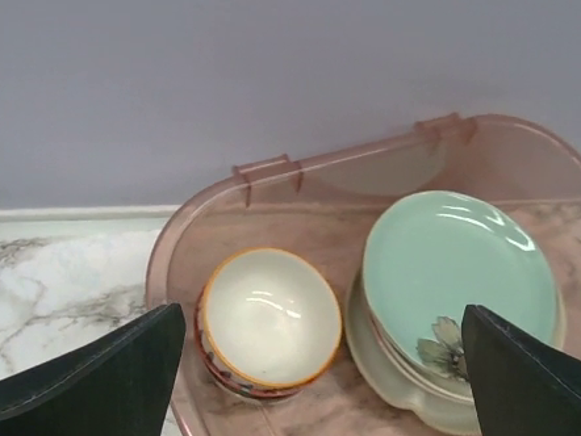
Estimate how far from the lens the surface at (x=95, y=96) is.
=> 40.2 cm or so.
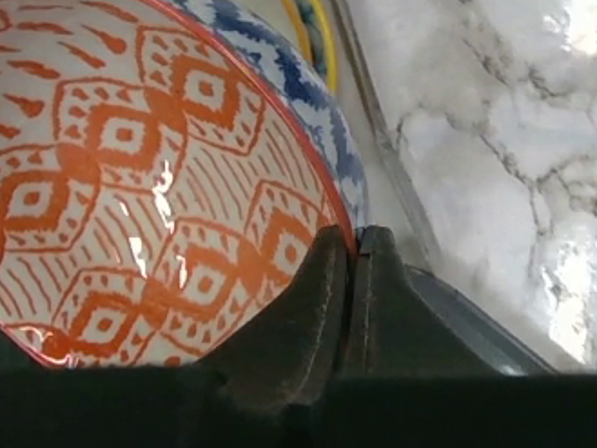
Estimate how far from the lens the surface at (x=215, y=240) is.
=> 20.9 cm or so.
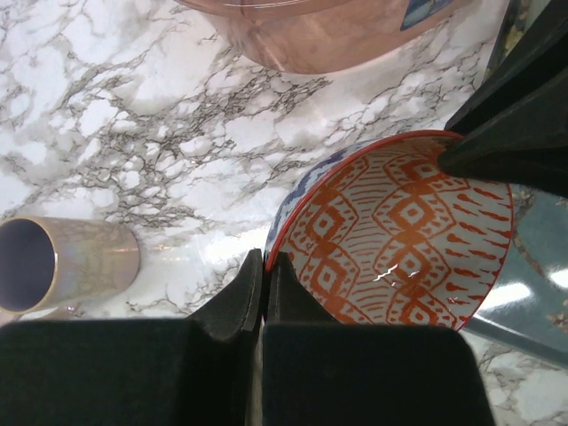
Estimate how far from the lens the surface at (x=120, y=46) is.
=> 43.1 cm or so.
